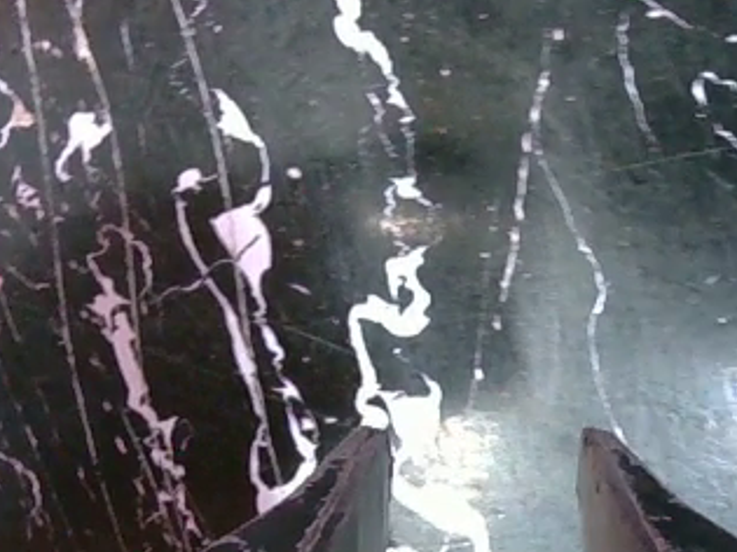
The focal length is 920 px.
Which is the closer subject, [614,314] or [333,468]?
[333,468]

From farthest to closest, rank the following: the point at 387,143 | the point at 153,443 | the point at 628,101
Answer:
the point at 153,443
the point at 387,143
the point at 628,101

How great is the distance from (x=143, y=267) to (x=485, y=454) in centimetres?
10.2

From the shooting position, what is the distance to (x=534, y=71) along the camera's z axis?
199mm

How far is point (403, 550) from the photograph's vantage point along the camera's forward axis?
250mm

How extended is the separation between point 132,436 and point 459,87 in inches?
5.46

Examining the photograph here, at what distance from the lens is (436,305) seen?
0.224 meters

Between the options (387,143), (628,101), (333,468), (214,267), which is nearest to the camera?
(333,468)

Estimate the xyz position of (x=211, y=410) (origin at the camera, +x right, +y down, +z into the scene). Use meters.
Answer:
(-0.042, 0.037, 0.257)

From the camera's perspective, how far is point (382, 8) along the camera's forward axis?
207mm

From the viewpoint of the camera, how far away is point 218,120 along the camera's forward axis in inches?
9.04

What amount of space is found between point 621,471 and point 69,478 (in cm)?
20.9

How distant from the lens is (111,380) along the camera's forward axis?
26.5cm

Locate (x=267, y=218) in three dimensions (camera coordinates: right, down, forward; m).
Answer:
(-0.024, -0.014, 0.233)

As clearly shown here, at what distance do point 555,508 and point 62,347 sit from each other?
143 millimetres

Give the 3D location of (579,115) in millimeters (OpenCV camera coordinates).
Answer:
(46, -35, 199)

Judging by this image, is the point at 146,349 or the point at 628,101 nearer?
the point at 628,101

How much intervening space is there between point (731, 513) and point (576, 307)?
0.213 feet

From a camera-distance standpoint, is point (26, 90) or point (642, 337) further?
point (26, 90)

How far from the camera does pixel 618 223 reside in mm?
203

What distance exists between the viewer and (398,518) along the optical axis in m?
0.247

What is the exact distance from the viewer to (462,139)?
0.688 feet

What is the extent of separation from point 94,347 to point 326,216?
0.082 m
